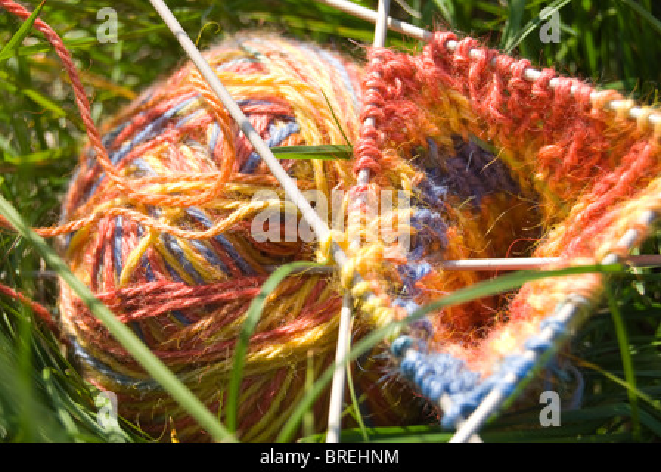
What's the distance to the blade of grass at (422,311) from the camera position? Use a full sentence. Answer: The blade of grass at (422,311) sits 17.4 centimeters from the camera.
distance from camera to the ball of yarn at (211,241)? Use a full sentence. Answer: As far as I can tell, the ball of yarn at (211,241) is 21.5 centimeters from the camera.
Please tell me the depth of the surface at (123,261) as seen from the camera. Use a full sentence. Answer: The camera is separated from the surface at (123,261) by 21.7 centimeters.
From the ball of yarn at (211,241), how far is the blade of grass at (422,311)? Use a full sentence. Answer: A string stretched from the ball of yarn at (211,241) to the blade of grass at (422,311) would measure 6.2 centimeters.
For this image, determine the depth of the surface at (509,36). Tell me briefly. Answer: The surface at (509,36) sits 25.4 centimeters from the camera.
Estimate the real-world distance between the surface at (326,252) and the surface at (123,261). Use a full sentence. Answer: The distance from the surface at (326,252) to the surface at (123,261) is 5.0 centimeters.
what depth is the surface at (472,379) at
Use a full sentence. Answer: From where the picture was taken, the surface at (472,379) is about 18.5 centimeters away.
